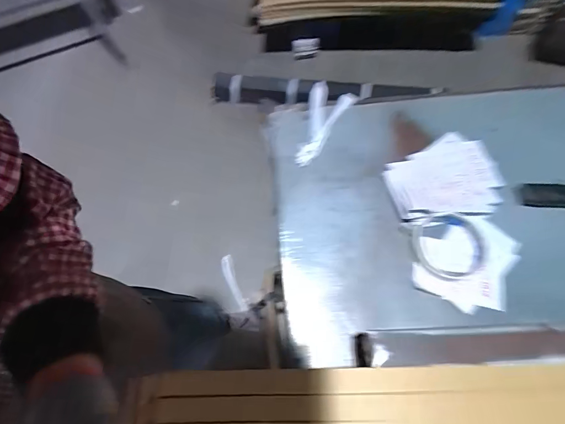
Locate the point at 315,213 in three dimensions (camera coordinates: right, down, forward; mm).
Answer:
(45, 3, 489)

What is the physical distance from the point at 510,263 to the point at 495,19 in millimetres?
1734

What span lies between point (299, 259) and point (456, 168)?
0.255 m

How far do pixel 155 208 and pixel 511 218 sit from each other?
1.643 metres

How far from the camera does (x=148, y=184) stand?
1851 mm

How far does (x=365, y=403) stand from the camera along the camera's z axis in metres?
0.308

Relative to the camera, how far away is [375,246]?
1.543ft

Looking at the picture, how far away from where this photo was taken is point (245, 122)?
5.118 feet

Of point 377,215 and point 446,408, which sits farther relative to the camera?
point 377,215

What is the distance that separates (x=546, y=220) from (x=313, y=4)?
1633 mm

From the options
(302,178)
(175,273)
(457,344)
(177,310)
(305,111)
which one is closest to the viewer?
(457,344)

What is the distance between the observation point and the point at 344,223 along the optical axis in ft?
1.592

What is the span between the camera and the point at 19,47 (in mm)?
1909

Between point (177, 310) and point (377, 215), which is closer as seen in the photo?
point (377, 215)

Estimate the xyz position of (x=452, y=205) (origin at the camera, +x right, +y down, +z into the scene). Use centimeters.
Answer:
(22.3, -0.8, 47.6)

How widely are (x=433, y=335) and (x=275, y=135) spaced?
0.358 metres

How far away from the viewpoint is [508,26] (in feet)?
5.684

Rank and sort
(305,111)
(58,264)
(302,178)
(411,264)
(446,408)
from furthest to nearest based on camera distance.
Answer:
1. (305,111)
2. (302,178)
3. (411,264)
4. (446,408)
5. (58,264)

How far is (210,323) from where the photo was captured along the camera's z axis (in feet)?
2.639

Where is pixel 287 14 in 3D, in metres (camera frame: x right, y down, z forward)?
(0.022, -0.943, 1.730)

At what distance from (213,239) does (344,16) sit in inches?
48.01

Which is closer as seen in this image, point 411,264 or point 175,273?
point 411,264

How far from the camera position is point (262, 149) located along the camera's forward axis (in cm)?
152.8
